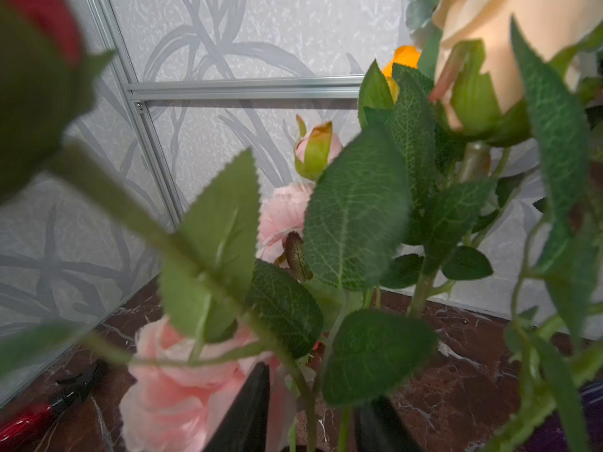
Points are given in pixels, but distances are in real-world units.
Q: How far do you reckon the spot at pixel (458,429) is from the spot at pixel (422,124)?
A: 42.4 cm
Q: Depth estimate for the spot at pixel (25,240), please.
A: 49.9 cm
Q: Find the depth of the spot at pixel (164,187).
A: 72.2 cm
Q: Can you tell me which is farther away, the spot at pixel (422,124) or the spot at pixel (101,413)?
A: the spot at pixel (101,413)
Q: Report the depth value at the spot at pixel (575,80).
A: 7.4 cm
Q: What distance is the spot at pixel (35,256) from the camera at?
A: 51.6 cm
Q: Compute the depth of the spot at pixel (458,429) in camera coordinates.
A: 34.8 cm
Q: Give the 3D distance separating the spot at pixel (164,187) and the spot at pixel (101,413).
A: 49.5 cm
